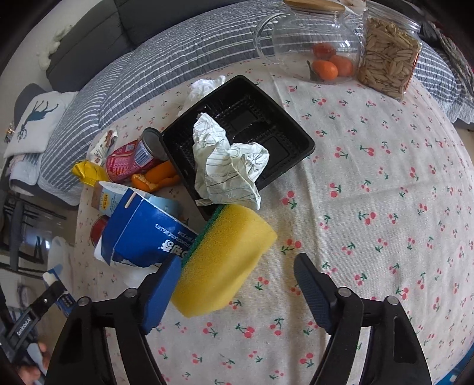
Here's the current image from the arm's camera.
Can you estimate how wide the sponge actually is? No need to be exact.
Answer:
4 centimeters
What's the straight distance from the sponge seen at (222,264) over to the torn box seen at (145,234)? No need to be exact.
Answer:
6 centimeters
